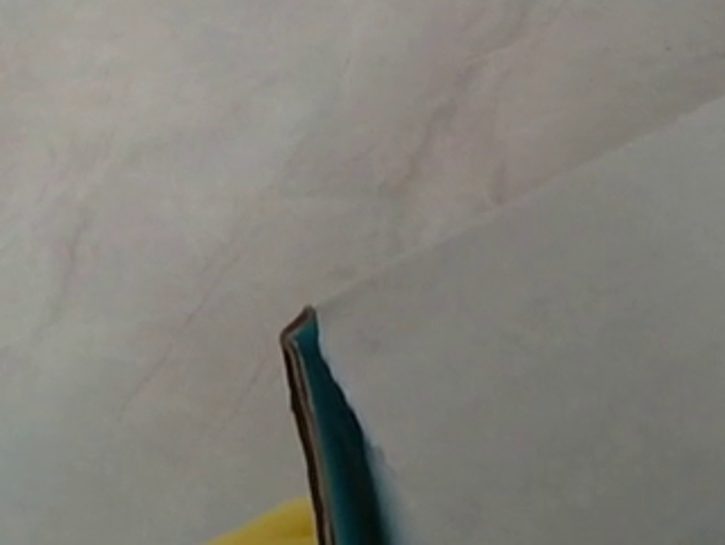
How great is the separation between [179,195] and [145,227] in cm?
1.5

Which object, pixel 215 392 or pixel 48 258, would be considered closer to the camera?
pixel 215 392

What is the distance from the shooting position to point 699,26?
0.849ft

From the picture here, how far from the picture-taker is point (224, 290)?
0.265m

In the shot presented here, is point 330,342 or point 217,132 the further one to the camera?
point 217,132

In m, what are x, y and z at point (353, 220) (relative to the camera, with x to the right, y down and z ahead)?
(-0.002, -0.016, 0.263)

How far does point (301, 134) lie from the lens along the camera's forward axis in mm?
289

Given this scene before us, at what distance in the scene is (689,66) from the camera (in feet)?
0.828

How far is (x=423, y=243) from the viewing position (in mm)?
251

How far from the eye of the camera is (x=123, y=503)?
239mm

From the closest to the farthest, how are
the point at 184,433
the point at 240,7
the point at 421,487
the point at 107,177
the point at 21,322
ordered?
1. the point at 421,487
2. the point at 184,433
3. the point at 21,322
4. the point at 107,177
5. the point at 240,7

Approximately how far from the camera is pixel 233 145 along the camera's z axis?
0.971ft

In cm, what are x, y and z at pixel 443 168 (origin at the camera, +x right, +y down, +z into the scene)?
(2.4, -3.1, 26.2)

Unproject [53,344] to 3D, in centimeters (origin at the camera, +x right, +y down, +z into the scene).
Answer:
(-9.3, 2.2, 27.6)

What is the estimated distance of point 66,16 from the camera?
368 mm

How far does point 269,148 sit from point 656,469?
25.1 cm

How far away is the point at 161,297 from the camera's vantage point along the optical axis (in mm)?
272

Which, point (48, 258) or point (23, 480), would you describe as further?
point (48, 258)

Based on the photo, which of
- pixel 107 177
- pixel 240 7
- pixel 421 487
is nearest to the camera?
pixel 421 487

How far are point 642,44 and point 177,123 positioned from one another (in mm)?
159

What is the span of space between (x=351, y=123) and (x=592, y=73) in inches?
3.05

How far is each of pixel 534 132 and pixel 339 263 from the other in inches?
2.72
